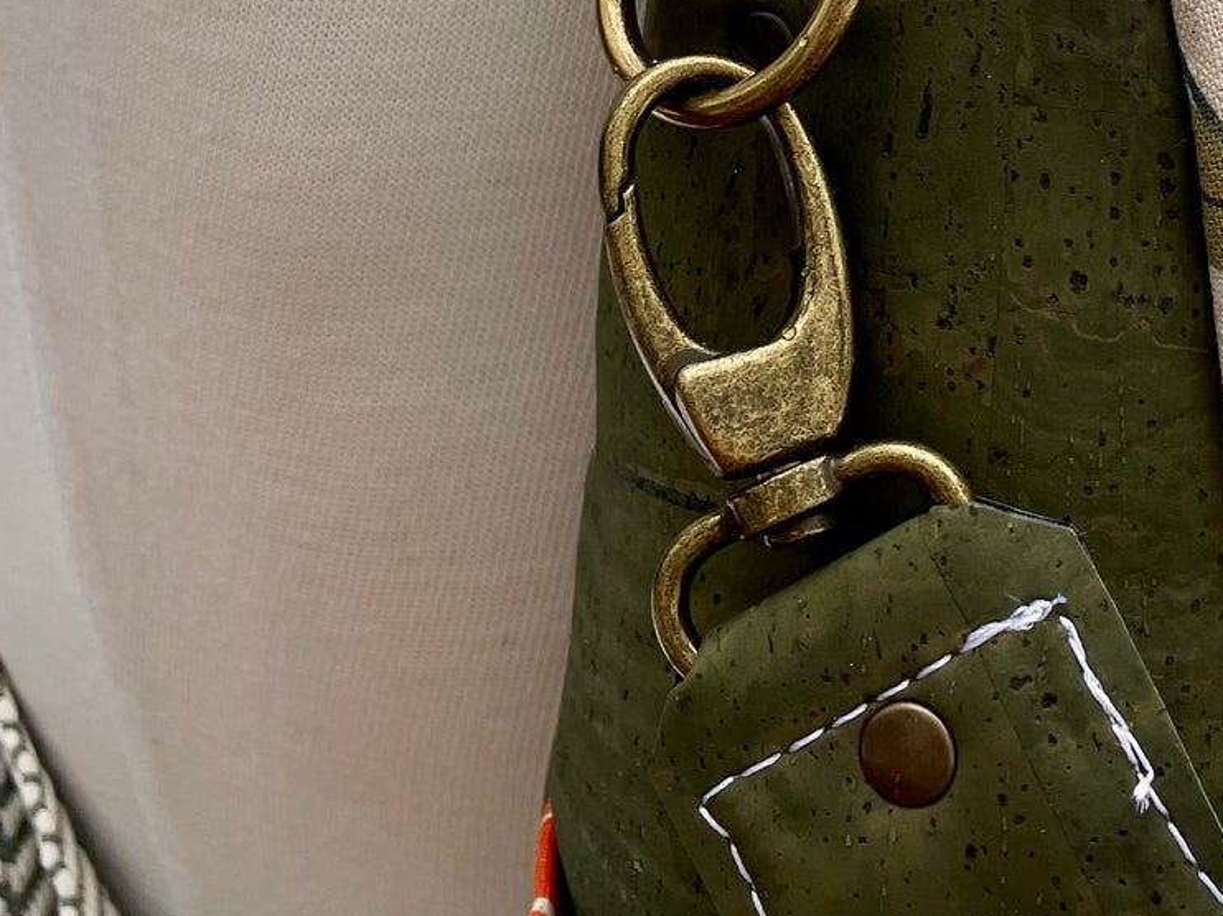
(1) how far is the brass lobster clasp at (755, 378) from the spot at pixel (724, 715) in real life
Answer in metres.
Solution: 0.035
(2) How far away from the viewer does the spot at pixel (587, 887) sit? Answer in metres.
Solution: 0.376
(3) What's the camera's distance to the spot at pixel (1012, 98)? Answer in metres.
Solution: 0.351
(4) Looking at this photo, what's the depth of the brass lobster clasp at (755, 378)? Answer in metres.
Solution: 0.346
